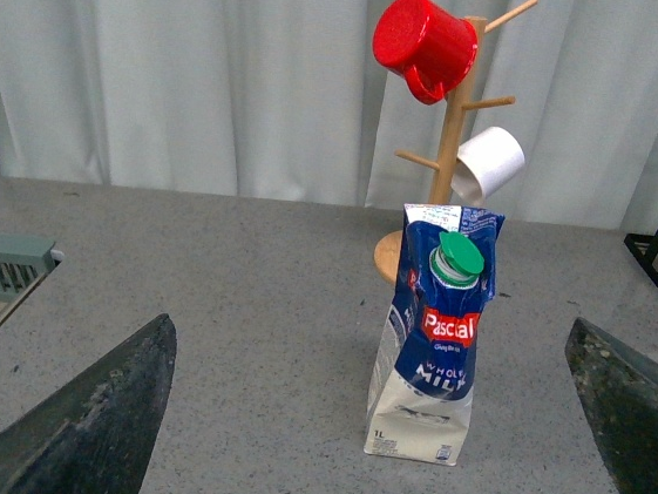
Question: camera to the red mug near <426, 46> distance pls
(1) 71.1cm
(2) 39.7cm
(3) 127.4cm
(4) 228.2cm
Answer: (2)

Question: 14cm — is the milk near <433, 339> closer than that to the camera?
(1) Yes
(2) No
Answer: (2)

Question: What's the camera's distance to the spot at pixel <0, 72>?
(1) 63.7cm
(2) 31.0cm
Answer: (1)

Question: What depth would a depth sensor at the camera report for the spot at pixel <511, 27>?
(1) 55.5cm
(2) 28.6cm
(3) 14.8cm
Answer: (1)

Question: How far would I have to move to get from the spot at pixel <304, 304> to the milk near <433, 339> in a straight line?
(1) 26.2cm
(2) 54.0cm
Answer: (1)

